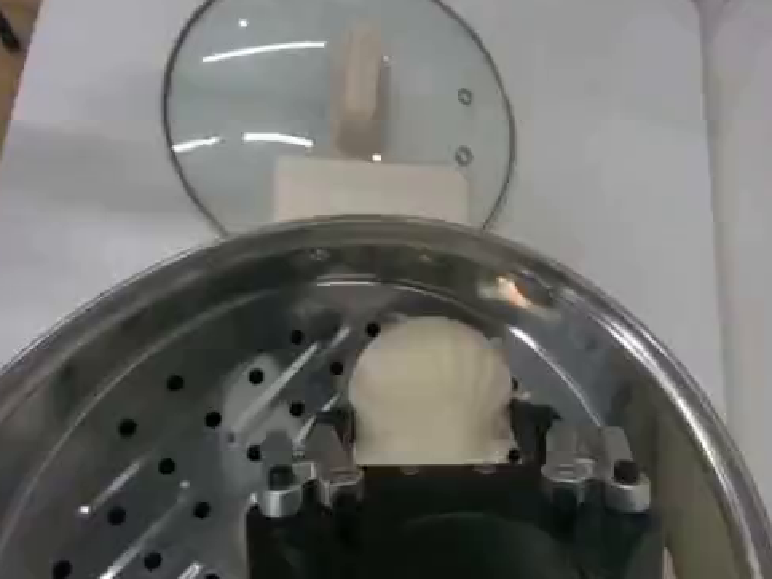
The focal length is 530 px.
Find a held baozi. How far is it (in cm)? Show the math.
Position in the image: (431, 388)
Edges: (348, 390), (512, 390)
Size in the image = 512 - 348 = 164 px
Physical size ≈ 6.1 cm
Distance = focal length × physical size / size in the image = 530 × 6.1 / 164 = 19.7 cm
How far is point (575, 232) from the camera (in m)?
0.46
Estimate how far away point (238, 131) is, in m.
0.41
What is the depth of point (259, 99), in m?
0.42
